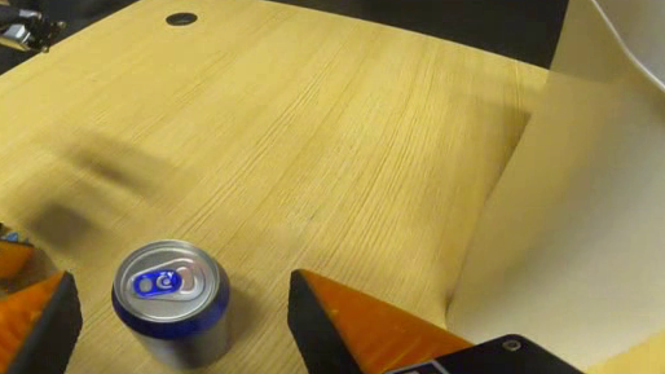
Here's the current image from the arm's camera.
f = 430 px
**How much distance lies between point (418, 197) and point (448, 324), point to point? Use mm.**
Roughly 138 millimeters

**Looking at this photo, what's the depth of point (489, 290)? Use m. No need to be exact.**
Roughly 0.25 meters

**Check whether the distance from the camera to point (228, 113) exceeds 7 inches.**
Yep

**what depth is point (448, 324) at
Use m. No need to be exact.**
Roughly 0.29 meters

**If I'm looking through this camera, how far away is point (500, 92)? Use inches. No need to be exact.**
Roughly 20 inches

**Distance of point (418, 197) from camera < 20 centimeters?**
Nope

